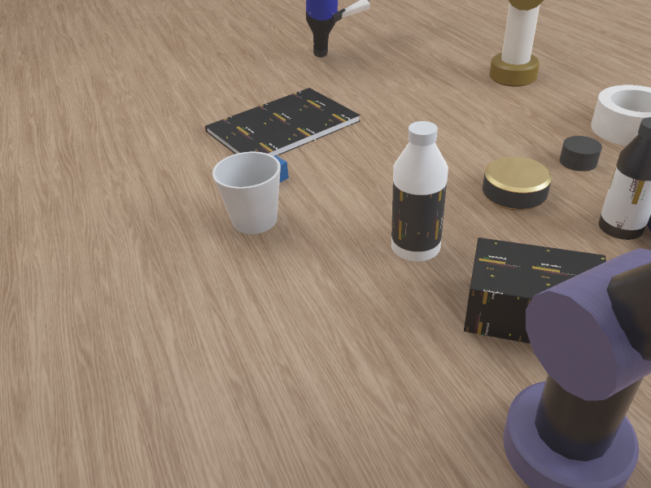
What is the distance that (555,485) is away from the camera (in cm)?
44.2

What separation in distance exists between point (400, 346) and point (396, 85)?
62.3 centimetres

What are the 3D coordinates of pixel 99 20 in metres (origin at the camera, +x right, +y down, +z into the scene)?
(-0.566, -0.560, 1.448)

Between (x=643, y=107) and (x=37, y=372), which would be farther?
(x=643, y=107)

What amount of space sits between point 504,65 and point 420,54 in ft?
0.671

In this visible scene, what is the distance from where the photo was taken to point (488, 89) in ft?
3.396

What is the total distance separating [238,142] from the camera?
35.74 inches

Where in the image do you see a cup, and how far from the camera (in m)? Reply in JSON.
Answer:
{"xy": [253, 200], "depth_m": 0.701}

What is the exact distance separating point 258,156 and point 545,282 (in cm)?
38.5

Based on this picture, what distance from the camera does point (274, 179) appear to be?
27.62 inches

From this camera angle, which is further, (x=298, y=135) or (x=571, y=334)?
(x=298, y=135)

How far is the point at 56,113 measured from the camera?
1.050 meters

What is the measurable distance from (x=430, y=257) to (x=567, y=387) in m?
0.311

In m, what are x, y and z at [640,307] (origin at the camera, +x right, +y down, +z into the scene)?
(0.179, 0.036, 0.329)

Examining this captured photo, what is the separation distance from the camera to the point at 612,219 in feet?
2.273

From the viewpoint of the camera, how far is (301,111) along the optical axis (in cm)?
98.1

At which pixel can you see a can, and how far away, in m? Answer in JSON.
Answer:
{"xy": [516, 183], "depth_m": 0.741}

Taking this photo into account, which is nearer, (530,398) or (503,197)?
(530,398)

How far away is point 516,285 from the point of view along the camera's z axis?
55.9cm

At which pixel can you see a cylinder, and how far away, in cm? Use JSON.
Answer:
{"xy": [580, 153], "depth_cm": 80.1}

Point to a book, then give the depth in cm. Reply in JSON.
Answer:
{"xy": [282, 124], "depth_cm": 94.8}
